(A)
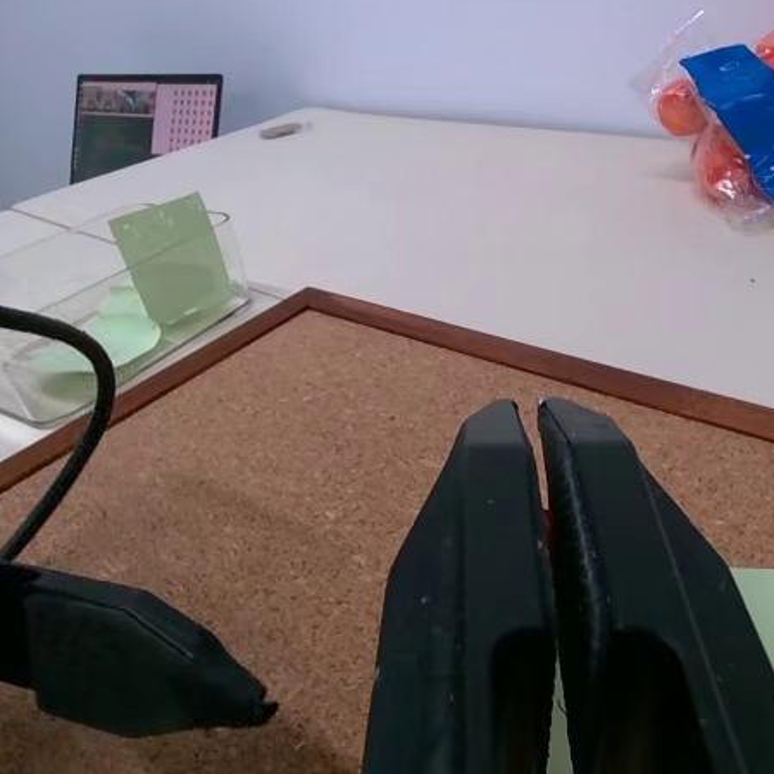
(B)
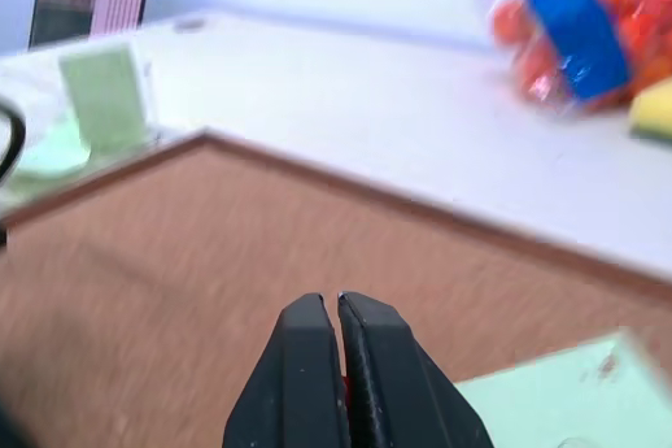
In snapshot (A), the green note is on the left.
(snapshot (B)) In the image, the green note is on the left.
